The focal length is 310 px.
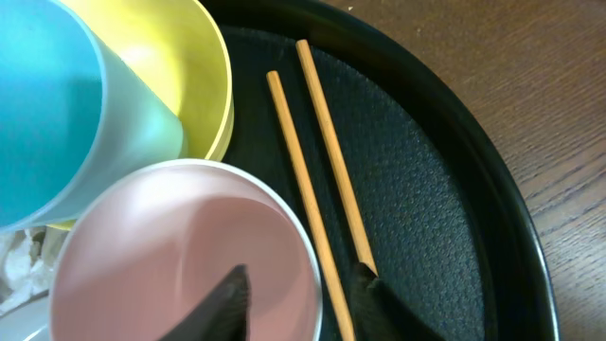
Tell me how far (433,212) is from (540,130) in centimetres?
7.9

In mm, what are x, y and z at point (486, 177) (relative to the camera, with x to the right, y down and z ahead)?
(91, 3, 151)

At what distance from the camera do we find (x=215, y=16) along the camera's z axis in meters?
0.181

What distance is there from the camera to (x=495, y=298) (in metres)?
0.153

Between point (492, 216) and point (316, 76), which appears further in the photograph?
point (316, 76)

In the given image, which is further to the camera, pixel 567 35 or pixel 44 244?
pixel 567 35

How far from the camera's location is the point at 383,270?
0.530 ft

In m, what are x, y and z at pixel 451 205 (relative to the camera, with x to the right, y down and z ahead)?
(0.079, 0.018, 0.164)

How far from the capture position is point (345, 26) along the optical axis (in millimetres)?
164

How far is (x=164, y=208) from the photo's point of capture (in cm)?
11.3

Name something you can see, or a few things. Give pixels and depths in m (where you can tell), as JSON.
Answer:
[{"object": "round black tray", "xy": [426, 190], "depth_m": 0.166}, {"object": "blue cup", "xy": [57, 105]}, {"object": "chopsticks", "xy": [304, 181], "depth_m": 0.167}, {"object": "pink cup", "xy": [181, 256], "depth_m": 0.130}, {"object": "yellow bowl", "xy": [194, 66], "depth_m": 0.171}]

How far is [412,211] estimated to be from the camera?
0.165 metres

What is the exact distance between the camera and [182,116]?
0.590ft

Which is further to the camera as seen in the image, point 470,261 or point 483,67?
point 483,67

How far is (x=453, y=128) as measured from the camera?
15.6 centimetres

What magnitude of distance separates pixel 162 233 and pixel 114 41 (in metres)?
0.117

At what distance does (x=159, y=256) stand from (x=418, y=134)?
0.141 metres

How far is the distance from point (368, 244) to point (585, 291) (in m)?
0.114
